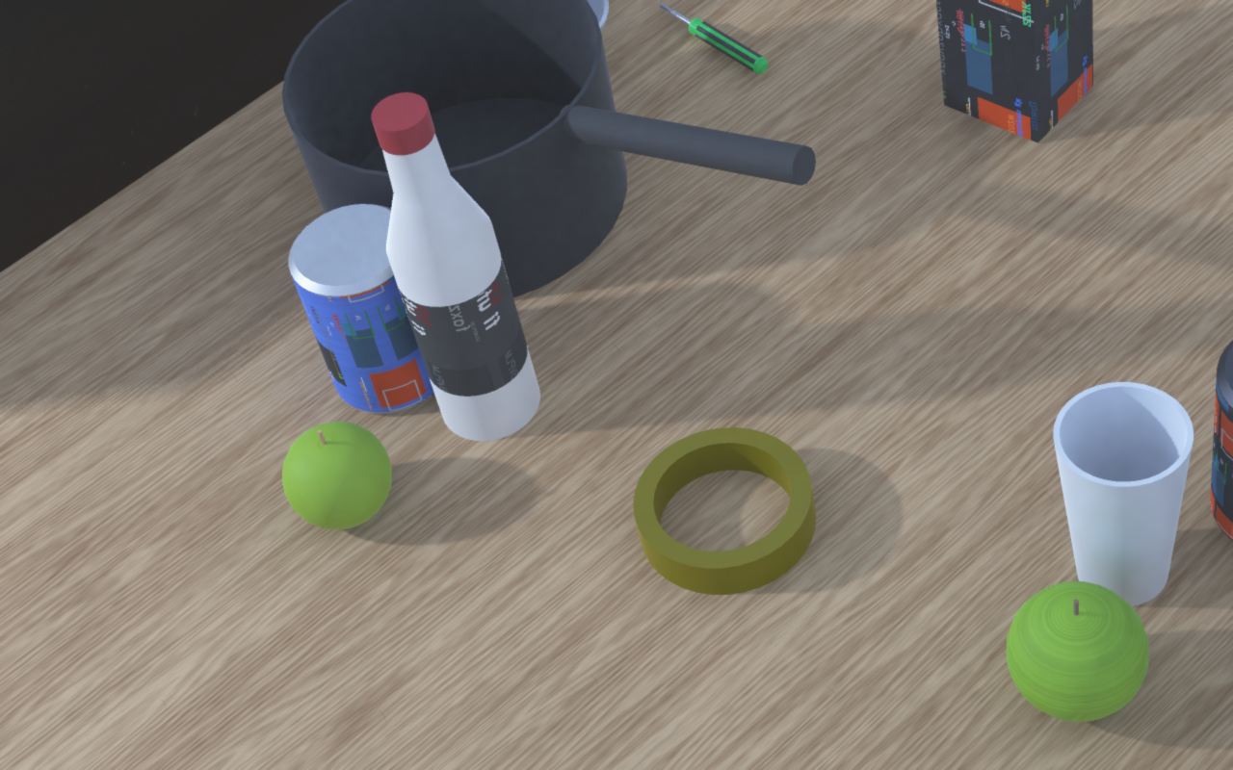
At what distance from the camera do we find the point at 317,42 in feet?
4.636

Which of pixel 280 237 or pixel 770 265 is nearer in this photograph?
pixel 770 265

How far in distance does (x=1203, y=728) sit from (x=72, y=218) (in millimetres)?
879

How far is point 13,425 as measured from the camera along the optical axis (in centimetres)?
138.2

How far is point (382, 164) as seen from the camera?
1.483 metres

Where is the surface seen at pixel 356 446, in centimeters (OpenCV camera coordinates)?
(-14.5, 3.4, 125.1)

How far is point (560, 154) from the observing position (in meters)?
1.328

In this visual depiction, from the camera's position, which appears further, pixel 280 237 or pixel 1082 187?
pixel 280 237

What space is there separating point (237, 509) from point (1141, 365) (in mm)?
528

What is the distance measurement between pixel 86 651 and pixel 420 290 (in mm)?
280

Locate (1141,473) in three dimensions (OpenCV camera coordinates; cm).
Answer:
(27.0, 4.5, 114.8)

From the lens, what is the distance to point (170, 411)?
1368mm

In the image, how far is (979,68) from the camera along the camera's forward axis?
54.63 inches

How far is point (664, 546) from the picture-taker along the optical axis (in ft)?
3.951

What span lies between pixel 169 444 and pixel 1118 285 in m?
0.574

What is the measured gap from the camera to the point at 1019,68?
1362 millimetres

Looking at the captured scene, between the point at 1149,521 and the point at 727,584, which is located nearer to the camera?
the point at 1149,521
